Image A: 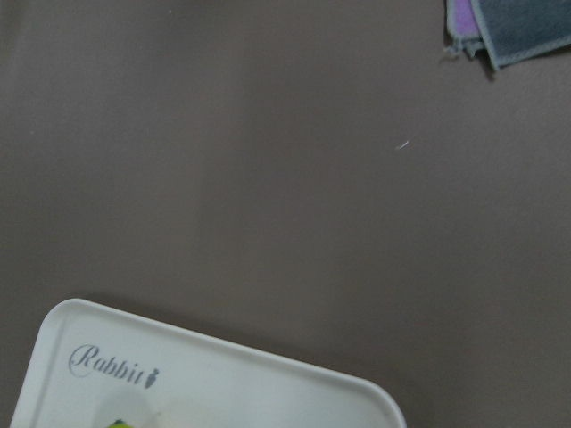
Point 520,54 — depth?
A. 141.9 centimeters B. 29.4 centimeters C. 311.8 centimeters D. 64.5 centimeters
B.
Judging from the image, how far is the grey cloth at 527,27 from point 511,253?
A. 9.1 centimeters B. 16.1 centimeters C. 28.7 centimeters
B.
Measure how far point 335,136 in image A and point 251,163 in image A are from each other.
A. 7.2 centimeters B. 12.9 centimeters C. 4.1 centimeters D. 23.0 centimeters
A.
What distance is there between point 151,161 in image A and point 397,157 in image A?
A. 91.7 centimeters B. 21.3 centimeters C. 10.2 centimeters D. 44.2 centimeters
B.
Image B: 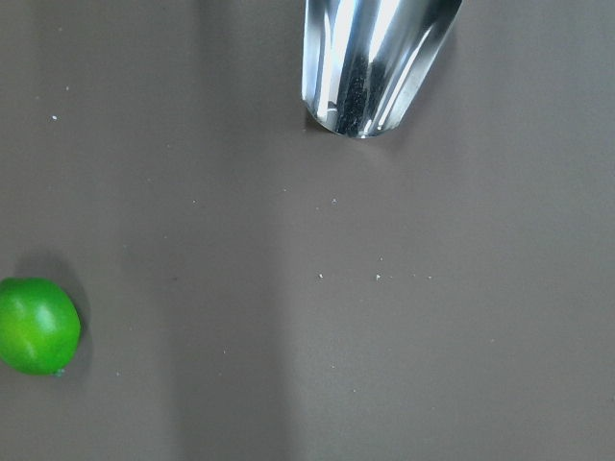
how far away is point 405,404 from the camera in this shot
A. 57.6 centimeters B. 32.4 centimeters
B.
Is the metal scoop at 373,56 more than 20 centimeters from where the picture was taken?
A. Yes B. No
A.
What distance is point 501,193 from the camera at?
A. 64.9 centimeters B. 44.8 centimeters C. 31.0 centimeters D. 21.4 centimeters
C.
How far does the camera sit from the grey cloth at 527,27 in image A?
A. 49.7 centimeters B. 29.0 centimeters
B.
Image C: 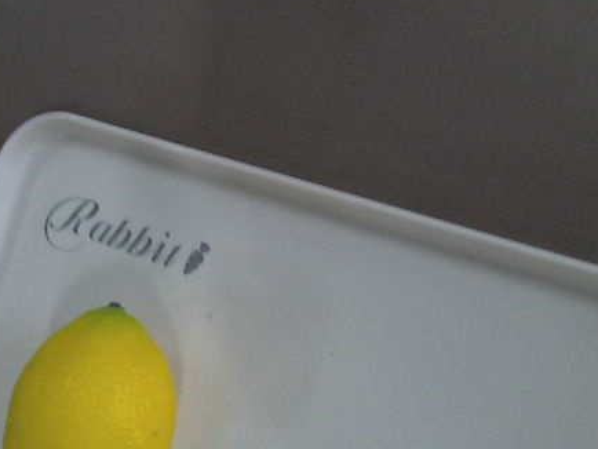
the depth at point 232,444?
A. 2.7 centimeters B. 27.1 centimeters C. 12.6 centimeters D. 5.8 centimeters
B.
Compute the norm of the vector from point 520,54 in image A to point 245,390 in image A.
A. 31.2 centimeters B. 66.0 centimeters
A.
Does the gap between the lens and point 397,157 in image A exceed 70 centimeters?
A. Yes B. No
B.
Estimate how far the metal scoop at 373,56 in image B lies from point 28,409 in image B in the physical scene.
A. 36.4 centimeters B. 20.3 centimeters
A.
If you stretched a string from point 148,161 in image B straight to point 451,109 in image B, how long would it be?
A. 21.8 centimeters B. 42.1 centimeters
A.
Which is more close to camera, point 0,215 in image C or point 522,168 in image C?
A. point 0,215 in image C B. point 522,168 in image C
B.
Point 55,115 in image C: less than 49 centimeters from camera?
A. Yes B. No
A.
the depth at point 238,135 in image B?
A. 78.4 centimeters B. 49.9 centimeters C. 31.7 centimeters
C.
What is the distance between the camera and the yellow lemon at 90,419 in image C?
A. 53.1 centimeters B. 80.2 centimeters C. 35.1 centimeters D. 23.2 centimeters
D.
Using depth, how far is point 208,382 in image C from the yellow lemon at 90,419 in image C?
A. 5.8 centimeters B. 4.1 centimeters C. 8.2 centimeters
A.
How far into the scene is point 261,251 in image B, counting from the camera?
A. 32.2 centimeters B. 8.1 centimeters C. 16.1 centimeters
A.
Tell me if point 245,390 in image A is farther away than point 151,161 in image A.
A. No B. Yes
A.
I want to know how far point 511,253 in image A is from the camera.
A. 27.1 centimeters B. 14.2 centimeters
A.
